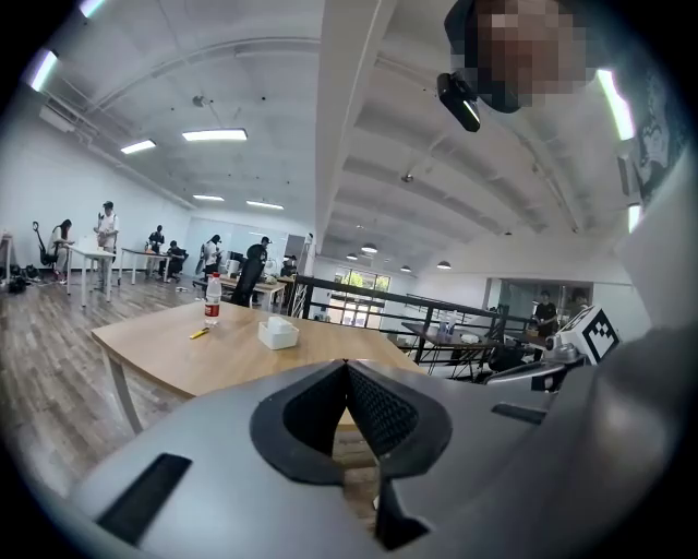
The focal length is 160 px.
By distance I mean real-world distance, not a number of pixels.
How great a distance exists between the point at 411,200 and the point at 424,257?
265.0 cm

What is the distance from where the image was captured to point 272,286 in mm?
2292

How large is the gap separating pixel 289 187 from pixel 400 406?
585.3 centimetres

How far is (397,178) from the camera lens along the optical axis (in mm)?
3431

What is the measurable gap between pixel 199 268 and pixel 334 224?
15.054ft

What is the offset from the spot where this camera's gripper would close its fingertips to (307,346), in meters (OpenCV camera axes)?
(-0.171, 0.228, 0.545)

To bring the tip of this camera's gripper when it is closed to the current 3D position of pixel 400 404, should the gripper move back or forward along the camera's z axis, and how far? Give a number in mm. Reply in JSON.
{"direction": "back", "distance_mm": 60}

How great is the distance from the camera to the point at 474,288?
4820 mm

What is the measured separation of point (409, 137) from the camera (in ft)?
6.931

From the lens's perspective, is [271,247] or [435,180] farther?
[271,247]

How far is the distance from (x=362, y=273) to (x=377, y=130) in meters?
4.321

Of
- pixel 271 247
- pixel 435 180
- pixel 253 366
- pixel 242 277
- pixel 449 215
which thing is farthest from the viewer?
pixel 271 247

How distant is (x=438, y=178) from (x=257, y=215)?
5.377m

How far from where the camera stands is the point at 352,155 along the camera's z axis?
302.0 cm

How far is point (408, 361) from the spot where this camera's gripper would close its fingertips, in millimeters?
725

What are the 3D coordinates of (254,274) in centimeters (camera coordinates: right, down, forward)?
(-91.9, -5.4, 153.9)

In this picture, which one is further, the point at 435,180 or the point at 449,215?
the point at 449,215

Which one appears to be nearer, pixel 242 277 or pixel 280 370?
pixel 280 370

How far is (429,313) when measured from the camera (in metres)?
1.769

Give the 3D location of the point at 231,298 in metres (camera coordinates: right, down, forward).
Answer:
(-1.009, 0.166, 1.287)

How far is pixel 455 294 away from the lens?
17.115 ft

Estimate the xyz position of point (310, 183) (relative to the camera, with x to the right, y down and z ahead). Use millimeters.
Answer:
(-1056, -2856, 4442)

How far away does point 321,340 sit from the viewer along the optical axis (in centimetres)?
75.9

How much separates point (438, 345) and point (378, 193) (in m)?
4.172

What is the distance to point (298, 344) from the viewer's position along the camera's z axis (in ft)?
2.154

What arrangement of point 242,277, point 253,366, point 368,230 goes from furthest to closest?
point 368,230, point 242,277, point 253,366

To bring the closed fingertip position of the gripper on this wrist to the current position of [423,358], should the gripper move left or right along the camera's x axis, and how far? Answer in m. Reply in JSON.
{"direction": "right", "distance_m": 0.963}
